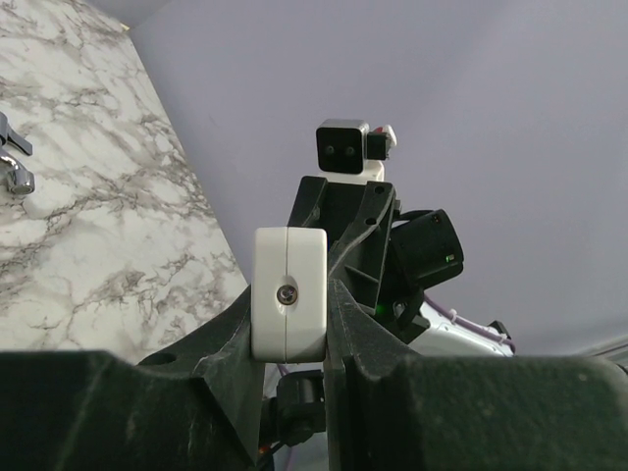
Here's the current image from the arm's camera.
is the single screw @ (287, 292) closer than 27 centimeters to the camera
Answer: yep
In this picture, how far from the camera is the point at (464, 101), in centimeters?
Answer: 73.3
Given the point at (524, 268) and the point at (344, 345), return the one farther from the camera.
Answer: point at (524, 268)
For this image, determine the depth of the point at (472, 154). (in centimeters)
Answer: 74.3
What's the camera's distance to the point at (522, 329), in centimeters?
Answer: 77.1
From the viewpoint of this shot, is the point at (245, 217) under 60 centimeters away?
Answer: nope
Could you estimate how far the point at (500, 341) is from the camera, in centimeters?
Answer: 50.8
